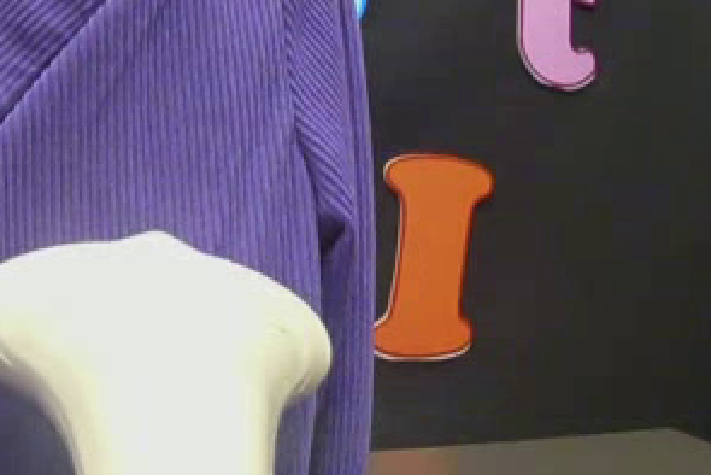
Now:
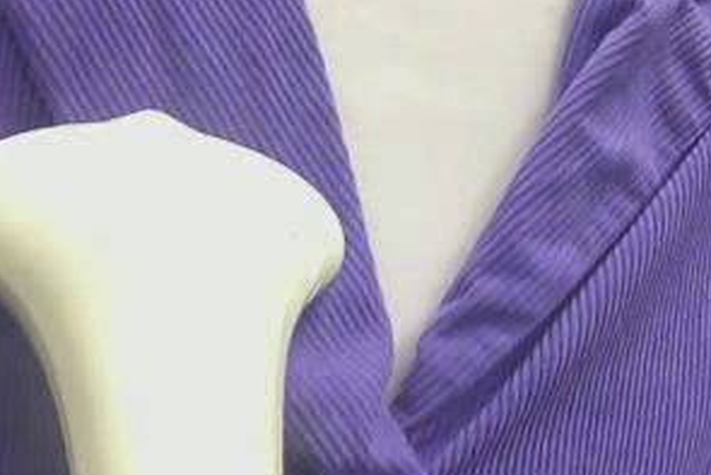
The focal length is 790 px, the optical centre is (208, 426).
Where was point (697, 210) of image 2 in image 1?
[65, 120]
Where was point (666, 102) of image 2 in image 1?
[15, 19]
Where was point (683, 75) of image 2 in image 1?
out of view
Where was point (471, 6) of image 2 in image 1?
out of view
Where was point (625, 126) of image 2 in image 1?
out of view
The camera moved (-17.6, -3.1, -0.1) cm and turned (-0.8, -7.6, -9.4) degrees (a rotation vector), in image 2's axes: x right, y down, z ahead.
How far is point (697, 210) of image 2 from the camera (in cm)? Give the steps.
In image 1: (65, 120)
Lens distortion: too large to triangulate
Depth ≈ 24.1 cm
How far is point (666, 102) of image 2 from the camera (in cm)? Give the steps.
In image 1: (15, 19)
Lens distortion: too large to triangulate
Depth ≈ 23.5 cm
